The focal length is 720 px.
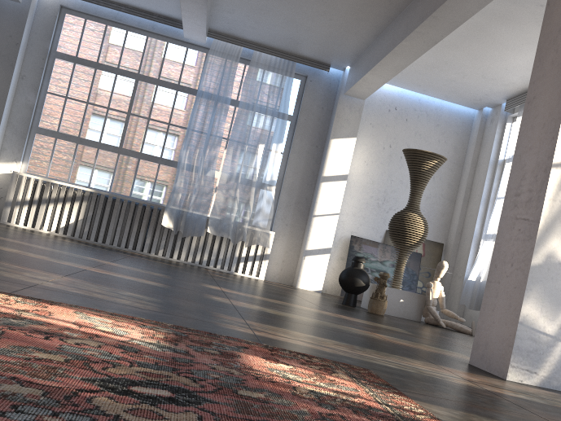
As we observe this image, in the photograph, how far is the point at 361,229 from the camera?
13116 mm

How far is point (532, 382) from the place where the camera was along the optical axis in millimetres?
4096

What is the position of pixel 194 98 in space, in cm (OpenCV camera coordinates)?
(-148, -193, 1279)

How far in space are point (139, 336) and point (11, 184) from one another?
10247 millimetres

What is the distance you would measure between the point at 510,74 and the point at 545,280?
7489 mm

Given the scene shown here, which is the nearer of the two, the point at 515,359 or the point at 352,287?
the point at 515,359

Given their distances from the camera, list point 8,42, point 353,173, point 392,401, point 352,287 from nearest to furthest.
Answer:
point 392,401
point 352,287
point 8,42
point 353,173

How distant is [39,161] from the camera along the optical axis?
1243 cm

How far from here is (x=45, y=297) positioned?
330cm

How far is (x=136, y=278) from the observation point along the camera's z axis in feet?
19.5

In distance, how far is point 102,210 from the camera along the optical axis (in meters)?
12.2

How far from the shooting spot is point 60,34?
1255cm

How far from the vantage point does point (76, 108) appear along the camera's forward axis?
12.5 m

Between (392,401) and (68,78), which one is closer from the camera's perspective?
(392,401)

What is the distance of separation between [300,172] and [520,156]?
848cm

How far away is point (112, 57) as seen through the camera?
41.5ft

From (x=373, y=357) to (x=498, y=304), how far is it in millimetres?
1107

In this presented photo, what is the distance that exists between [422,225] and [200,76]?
5143 mm

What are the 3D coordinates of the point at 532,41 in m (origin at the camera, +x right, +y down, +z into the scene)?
(3.35, -2.25, 9.41)

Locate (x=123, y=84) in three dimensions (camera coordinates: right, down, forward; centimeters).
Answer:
(-265, -213, 1265)

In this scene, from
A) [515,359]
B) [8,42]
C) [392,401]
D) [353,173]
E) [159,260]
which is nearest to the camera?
[392,401]

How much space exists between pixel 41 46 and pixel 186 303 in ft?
30.3
